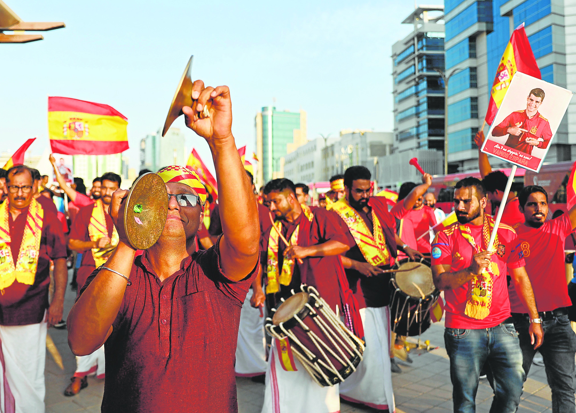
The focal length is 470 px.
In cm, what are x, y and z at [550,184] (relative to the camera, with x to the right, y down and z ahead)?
(1056, -87, 1885)

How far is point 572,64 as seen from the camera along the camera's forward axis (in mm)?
38394

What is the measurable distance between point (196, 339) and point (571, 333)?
3.36 m

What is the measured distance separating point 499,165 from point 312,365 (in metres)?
45.4

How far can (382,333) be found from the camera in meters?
4.81

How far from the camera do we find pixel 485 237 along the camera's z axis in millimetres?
3657

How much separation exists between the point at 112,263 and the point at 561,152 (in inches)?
1738

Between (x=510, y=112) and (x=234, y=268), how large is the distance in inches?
122

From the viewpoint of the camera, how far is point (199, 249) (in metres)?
6.25

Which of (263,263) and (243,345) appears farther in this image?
(243,345)

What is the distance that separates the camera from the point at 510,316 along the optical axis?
392 cm

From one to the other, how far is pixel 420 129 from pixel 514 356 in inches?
2629

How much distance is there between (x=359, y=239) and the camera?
5052 millimetres

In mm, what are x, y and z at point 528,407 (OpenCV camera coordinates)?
(2321, 1943, 4536)

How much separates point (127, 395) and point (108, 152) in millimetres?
4634

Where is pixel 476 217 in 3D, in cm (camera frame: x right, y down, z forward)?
(149, 9, 370)

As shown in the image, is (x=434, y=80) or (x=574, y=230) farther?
(x=434, y=80)

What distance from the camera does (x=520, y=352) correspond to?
3464 mm

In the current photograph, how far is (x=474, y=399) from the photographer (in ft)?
11.9

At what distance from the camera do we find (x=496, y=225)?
3.48m

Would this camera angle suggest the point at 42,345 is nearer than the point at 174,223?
No

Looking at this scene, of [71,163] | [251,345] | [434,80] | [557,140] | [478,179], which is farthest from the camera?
[434,80]

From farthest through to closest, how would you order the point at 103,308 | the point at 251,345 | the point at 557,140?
the point at 557,140
the point at 251,345
the point at 103,308
